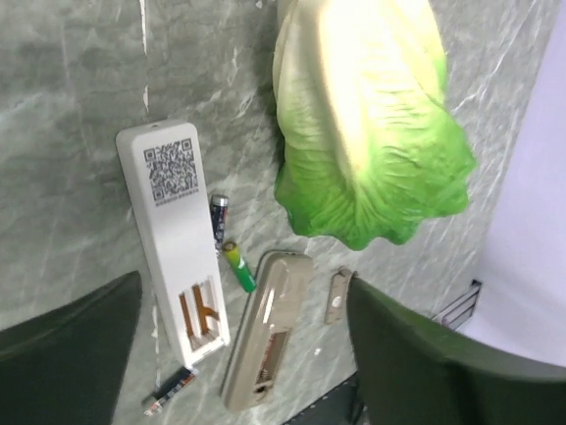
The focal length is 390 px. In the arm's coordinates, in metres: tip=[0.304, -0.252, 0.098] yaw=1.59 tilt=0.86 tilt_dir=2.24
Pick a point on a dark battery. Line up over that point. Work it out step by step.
Dark battery: at (219, 201)
Going straight down, the gripper lands at: (159, 235)
Offset right in the picture ≈ 0.048 m
Offset up in the picture ≈ 0.004 m
Picture right, in the arm's axes = (cos(yaw), sin(yaw)) = (cos(1.59), sin(1.59)) = (-0.019, 1.000)
Picture up, in the arm's axes = (-sin(yaw), cos(yaw)) = (-1.000, -0.019)
Move = offset right × picture right + offset up × picture up = 0.048 × (-0.019, 1.000) + 0.004 × (-1.000, -0.019) = (-0.005, 0.048) m
Goal = tip + move = (0.304, -0.252) + (-0.005, 0.048) = (0.299, -0.204) m
Length of the move = √((-0.005)² + 0.048²) = 0.048 m
Lined up already (within 0.02 m)? 0.048 ≥ 0.02, so no
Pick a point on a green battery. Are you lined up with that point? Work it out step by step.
Green battery: at (238, 265)
Going straight down, the gripper lands at: (159, 235)
Offset right in the picture ≈ 0.061 m
Offset up in the picture ≈ -0.042 m
Picture right, in the arm's axes = (cos(yaw), sin(yaw)) = (cos(1.59), sin(1.59)) = (-0.019, 1.000)
Picture up, in the arm's axes = (-sin(yaw), cos(yaw)) = (-1.000, -0.019)
Move = offset right × picture right + offset up × picture up = 0.061 × (-0.019, 1.000) + (-0.042) × (-1.000, -0.019) = (0.041, 0.062) m
Goal = tip + move = (0.304, -0.252) + (0.041, 0.062) = (0.345, -0.190) m
Length of the move = √(0.041² + 0.062²) = 0.074 m
Lined up (within 0.02 m)? 0.074 ≥ 0.02, so no
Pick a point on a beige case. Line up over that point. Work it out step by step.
Beige case: at (284, 272)
Going straight down, the gripper lands at: (159, 235)
Offset right in the picture ≈ 0.096 m
Offset up in the picture ≈ -0.056 m
Picture right, in the arm's axes = (cos(yaw), sin(yaw)) = (cos(1.59), sin(1.59)) = (-0.019, 1.000)
Picture up, in the arm's axes = (-sin(yaw), cos(yaw)) = (-1.000, -0.019)
Move = offset right × picture right + offset up × picture up = 0.096 × (-0.019, 1.000) + (-0.056) × (-1.000, -0.019) = (0.054, 0.097) m
Goal = tip + move = (0.304, -0.252) + (0.054, 0.097) = (0.358, -0.155) m
Length of the move = √(0.054² + 0.097²) = 0.111 m
Lined up already (within 0.02 m)? 0.111 ≥ 0.02, so no
